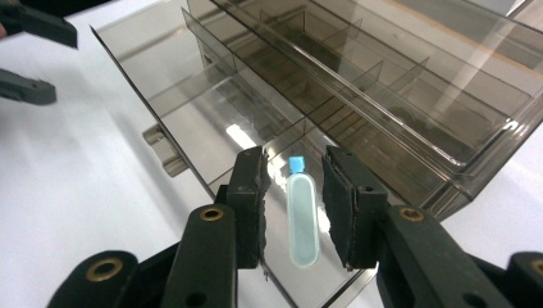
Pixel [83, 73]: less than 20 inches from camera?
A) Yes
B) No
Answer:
A)
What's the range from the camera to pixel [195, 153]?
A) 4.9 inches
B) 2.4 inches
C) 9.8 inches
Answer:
C)
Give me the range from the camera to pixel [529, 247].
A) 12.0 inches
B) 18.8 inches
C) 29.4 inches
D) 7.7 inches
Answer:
D)
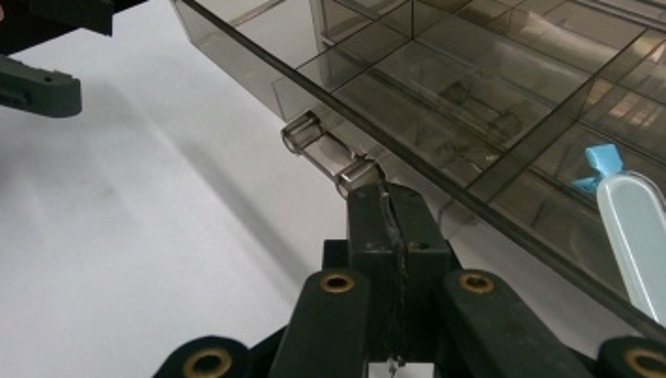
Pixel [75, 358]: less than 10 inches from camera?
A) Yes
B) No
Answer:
A)
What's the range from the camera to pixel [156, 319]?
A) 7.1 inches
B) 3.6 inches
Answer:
A)
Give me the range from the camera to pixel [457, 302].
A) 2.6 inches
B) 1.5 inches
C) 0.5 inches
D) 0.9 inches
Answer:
A)
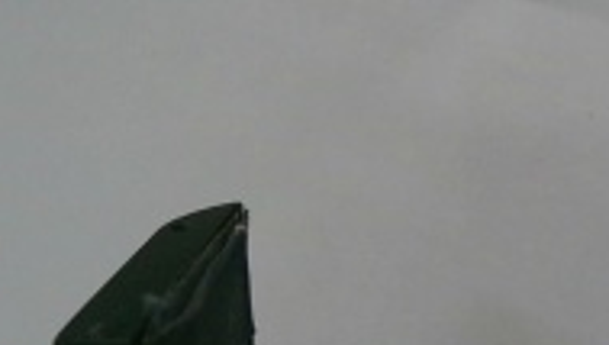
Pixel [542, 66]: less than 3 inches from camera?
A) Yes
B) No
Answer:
B)
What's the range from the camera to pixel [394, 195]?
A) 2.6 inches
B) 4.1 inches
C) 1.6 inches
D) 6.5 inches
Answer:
D)
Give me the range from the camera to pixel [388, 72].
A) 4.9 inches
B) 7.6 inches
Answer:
B)
